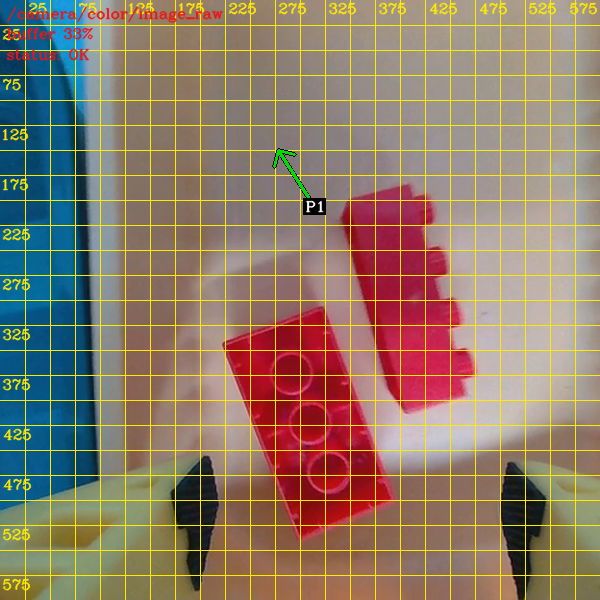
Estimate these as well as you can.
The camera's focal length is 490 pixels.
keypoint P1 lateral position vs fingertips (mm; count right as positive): -27
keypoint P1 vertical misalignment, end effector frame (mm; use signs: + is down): -46
